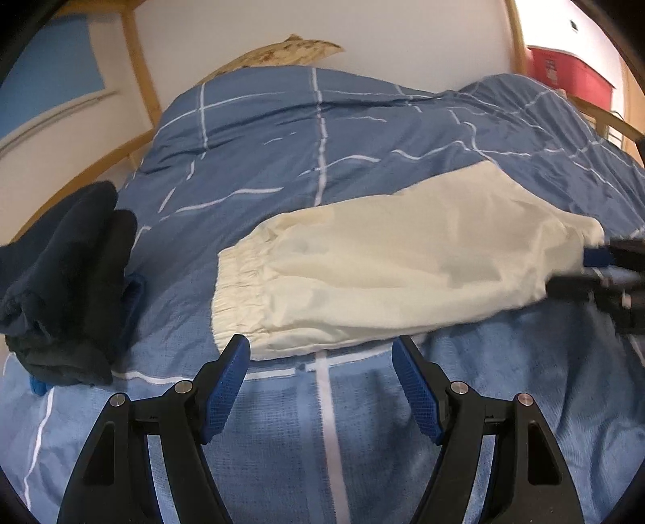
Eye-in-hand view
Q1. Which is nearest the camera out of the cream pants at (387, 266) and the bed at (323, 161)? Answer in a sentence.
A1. The cream pants are nearer.

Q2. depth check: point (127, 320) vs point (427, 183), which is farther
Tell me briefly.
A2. Probably point (427, 183).

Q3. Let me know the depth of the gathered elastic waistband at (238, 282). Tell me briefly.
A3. 175 millimeters, roughly.

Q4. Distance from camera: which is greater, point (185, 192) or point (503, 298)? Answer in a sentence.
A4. It would be point (185, 192).

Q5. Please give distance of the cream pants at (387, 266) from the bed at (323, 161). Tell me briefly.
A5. Looks like 236 millimeters.

